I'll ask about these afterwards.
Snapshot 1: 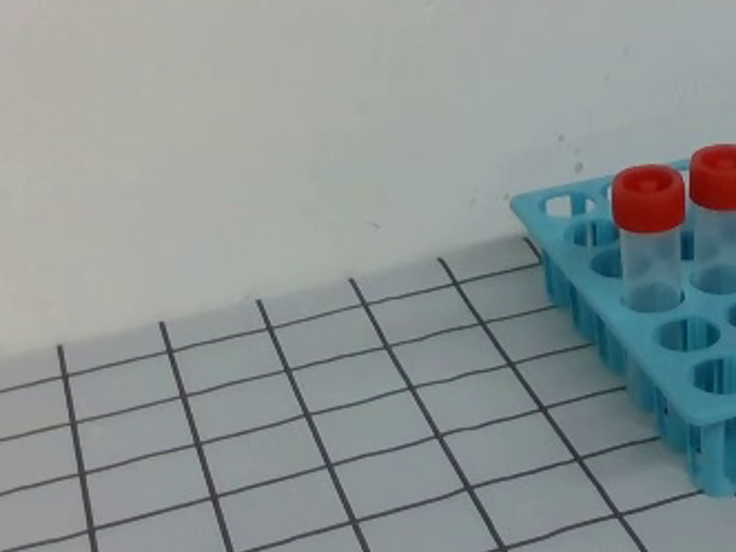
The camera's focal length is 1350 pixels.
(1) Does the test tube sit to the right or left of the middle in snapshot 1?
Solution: Right
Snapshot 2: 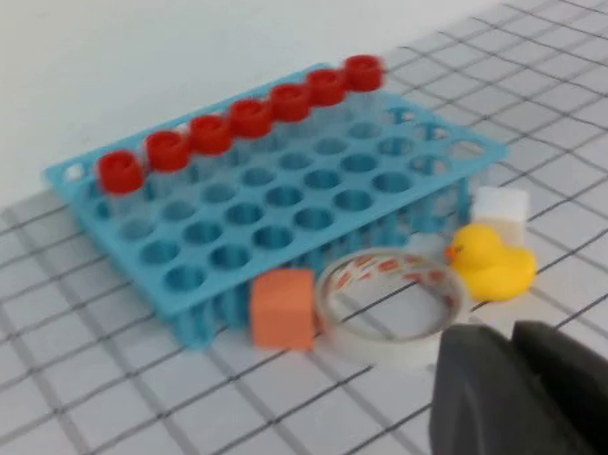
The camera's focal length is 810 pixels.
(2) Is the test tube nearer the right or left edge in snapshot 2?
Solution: Left
